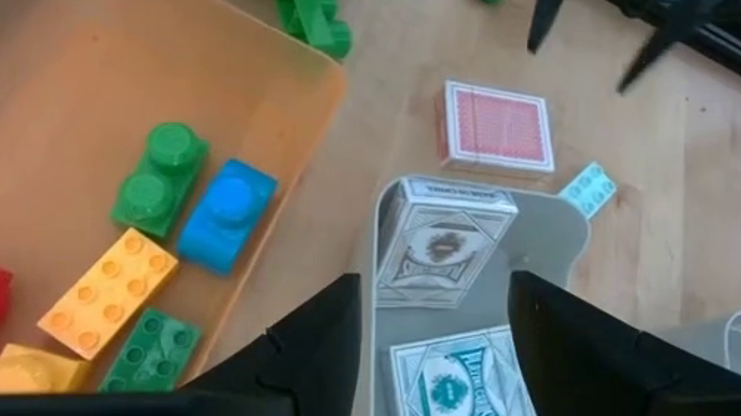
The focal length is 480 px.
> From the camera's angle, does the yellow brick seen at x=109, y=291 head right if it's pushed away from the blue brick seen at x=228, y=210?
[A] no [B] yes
[A]
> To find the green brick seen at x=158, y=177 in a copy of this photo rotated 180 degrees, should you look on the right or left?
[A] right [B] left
[A]
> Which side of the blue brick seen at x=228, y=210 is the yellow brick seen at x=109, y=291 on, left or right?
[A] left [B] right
[A]
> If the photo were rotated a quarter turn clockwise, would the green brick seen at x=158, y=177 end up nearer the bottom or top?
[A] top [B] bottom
[A]
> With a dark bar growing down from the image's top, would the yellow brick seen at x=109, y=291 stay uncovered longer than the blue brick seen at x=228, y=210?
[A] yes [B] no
[A]
